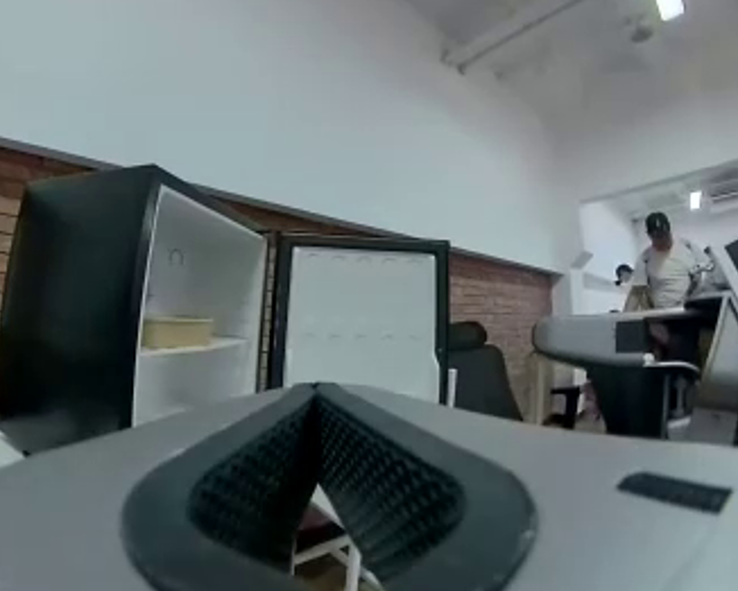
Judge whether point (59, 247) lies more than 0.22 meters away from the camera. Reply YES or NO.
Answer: YES.
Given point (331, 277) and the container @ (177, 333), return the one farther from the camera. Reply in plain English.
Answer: Between point (331, 277) and the container @ (177, 333), the more distant from the lens is point (331, 277).
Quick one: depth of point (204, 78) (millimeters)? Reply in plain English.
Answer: The camera is separated from point (204, 78) by 969 millimeters.
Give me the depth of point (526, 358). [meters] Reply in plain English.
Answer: Point (526, 358) appears at a camera distance of 2.975 meters.
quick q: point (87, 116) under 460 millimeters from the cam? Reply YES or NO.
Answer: NO.
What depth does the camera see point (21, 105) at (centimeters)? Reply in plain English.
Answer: From the viewpoint of this photo, point (21, 105) is 58.0 centimeters away.
